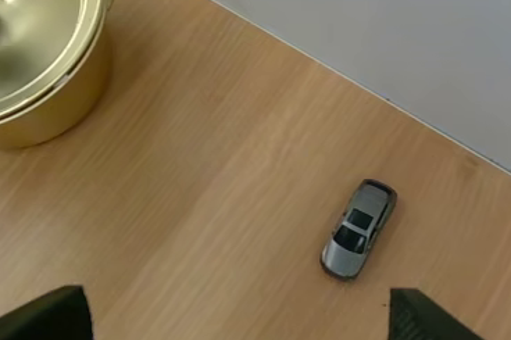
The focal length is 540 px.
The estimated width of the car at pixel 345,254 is 2.4 cm.
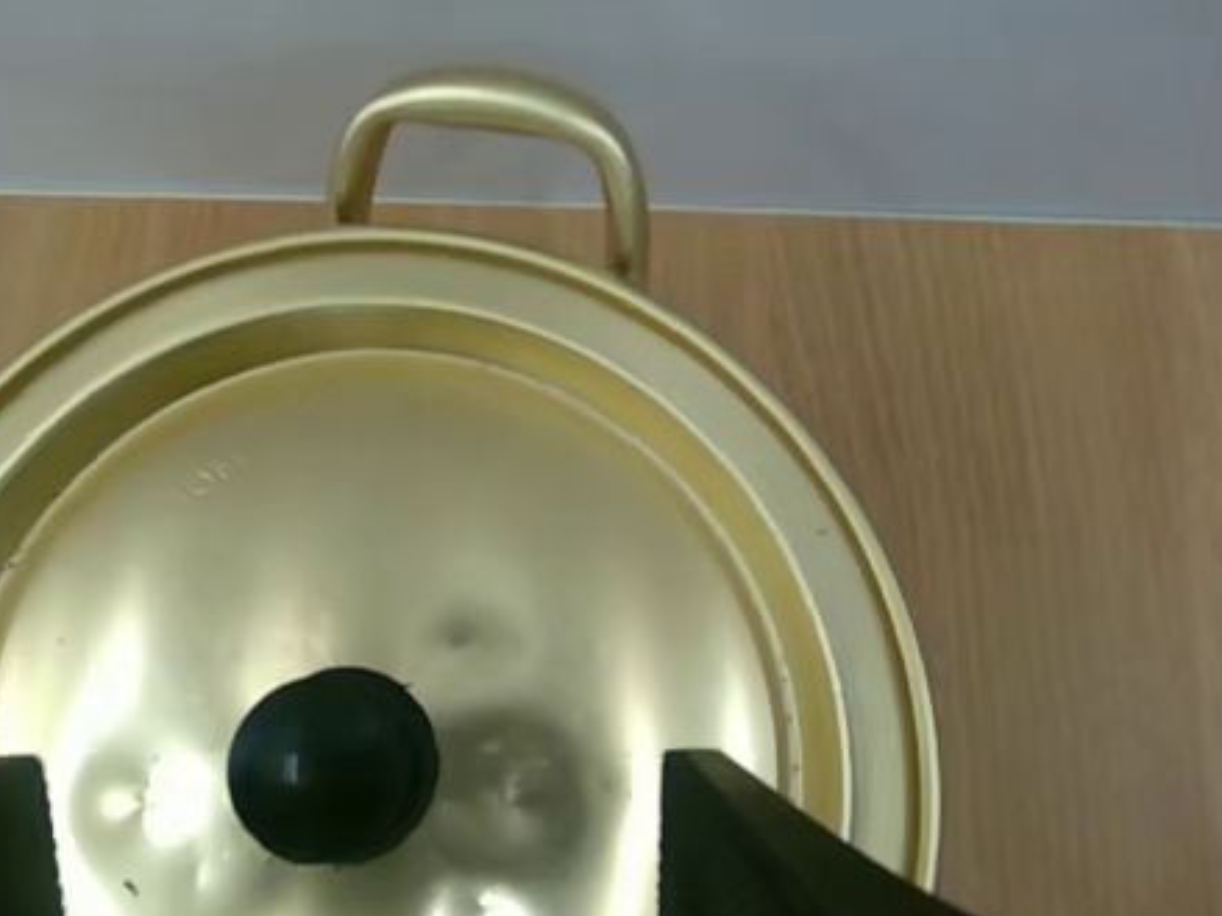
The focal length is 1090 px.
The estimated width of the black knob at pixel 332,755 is 2.9 cm.
